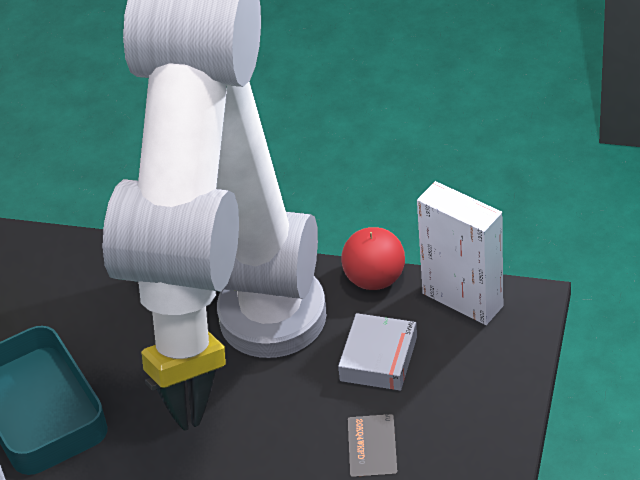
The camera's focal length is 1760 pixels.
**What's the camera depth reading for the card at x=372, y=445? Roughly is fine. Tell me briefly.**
The card at x=372, y=445 sits about 205 centimetres away.

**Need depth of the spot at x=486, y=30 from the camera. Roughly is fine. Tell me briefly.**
357 centimetres or so.

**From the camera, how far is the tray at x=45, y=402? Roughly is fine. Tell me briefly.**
Close to 213 centimetres.

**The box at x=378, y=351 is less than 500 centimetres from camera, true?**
yes

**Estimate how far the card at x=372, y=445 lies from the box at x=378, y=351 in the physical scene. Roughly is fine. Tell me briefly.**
12 centimetres

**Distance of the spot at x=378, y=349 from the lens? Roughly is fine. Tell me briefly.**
I'd say 211 centimetres.

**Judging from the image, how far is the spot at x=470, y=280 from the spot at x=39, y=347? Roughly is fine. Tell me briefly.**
About 54 centimetres apart.

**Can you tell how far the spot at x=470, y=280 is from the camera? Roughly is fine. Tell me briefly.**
Looks like 212 centimetres.

